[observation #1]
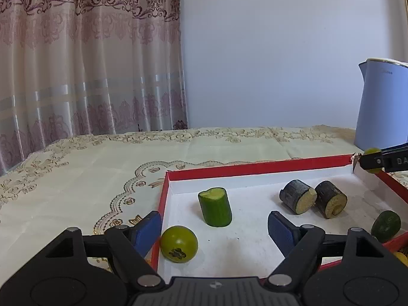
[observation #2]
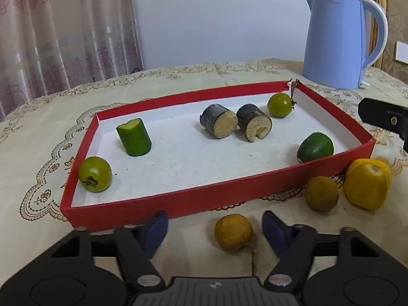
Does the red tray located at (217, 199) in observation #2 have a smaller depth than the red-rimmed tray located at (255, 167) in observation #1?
yes

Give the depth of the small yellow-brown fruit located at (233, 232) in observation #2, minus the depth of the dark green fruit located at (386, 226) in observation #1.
-34 millimeters

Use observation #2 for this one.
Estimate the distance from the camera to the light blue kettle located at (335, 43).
about 386 millimeters

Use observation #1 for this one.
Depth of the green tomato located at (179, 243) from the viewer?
about 181 millimeters

